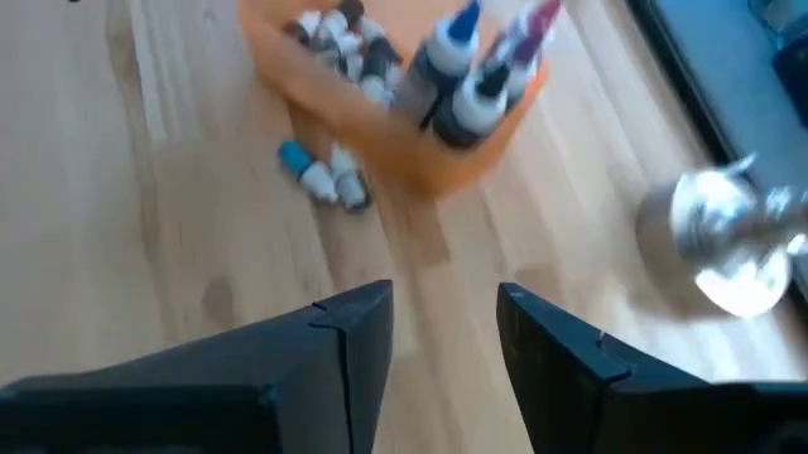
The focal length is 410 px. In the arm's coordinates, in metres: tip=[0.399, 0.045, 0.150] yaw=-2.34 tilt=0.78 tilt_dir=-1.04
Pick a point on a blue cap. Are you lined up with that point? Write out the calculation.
Blue cap: at (294, 159)
Going straight down, the gripper lands at: (363, 353)
Offset right in the image ≈ -0.053 m
Offset up in the image ≈ 0.118 m
Image right, in the arm's axes = (cos(yaw), sin(yaw)) = (cos(-2.34), sin(-2.34)) = (-0.696, -0.718)
Image up, in the arm's axes = (-sin(yaw), cos(yaw)) = (0.718, -0.696)
Move = offset right × image right + offset up × image up = -0.053 × (-0.696, -0.718) + 0.118 × (0.718, -0.696) = (0.122, -0.044) m
New position = tip + move = (0.399, 0.045) + (0.122, -0.044) = (0.521, 0.001) m
Length of the move = √(0.122² + (-0.044)²) = 0.130 m
Lined up (within 0.02 m)? 0.130 ≥ 0.02, so no
